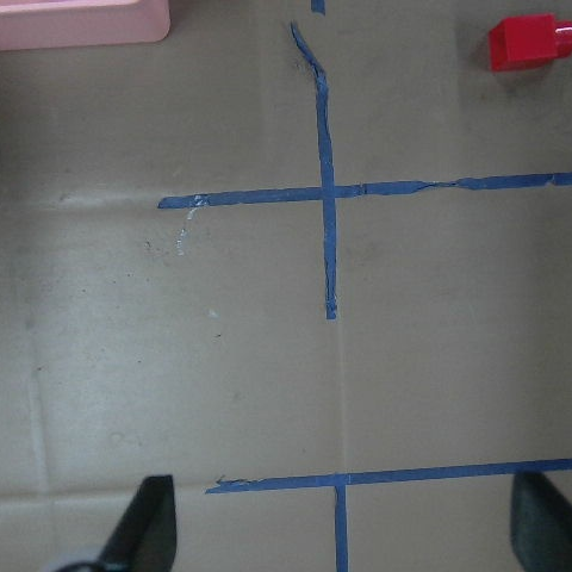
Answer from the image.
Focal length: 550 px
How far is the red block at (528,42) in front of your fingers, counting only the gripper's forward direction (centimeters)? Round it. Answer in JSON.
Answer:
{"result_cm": 25}
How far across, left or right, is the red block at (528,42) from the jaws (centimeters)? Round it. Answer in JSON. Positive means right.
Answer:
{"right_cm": 15}
